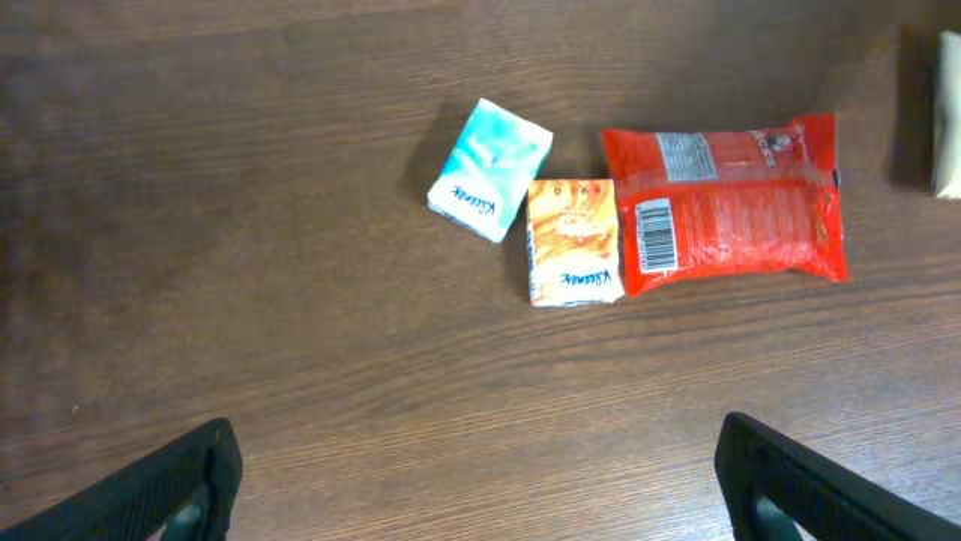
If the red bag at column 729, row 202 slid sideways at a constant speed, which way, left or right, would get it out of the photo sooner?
right

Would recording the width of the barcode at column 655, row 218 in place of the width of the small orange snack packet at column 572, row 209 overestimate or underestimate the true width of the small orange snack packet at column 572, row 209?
underestimate

